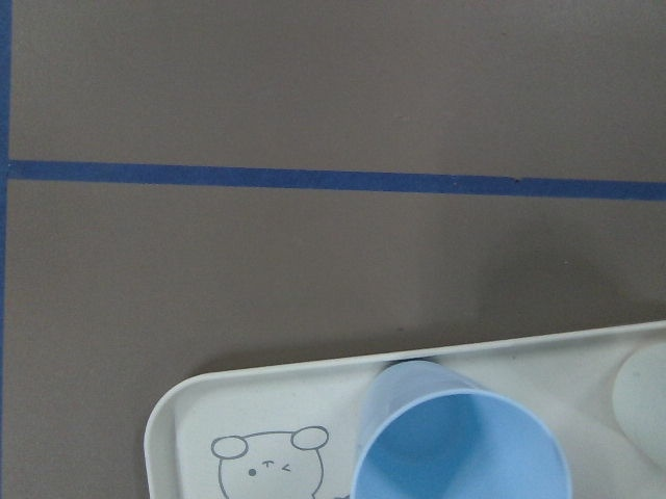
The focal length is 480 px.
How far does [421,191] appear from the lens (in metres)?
0.251

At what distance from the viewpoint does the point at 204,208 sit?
0.247 m

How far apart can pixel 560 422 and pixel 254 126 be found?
22.0 centimetres

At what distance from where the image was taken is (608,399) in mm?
251

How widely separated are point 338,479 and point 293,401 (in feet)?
0.153

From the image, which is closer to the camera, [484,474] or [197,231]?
[484,474]

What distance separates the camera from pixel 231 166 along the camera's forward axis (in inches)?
9.74

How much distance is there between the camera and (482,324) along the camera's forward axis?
25.2cm

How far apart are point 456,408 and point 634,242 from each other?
129 mm

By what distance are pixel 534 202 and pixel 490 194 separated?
2.3 cm

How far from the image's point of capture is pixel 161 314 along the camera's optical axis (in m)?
0.247

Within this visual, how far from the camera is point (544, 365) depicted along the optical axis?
0.821 feet

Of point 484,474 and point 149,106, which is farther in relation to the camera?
point 149,106

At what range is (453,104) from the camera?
251mm

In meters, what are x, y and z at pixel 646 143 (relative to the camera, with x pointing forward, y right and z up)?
(0.254, 0.165, 0.057)

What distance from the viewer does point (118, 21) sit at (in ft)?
0.804

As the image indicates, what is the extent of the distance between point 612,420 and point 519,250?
10.1 cm

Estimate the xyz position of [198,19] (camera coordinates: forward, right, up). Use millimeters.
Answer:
(246, -69, 119)

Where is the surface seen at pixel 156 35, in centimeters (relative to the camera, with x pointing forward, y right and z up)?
(24.6, -9.0, 11.0)

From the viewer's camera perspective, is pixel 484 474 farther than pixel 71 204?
No

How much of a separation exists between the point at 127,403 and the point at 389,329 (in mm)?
139
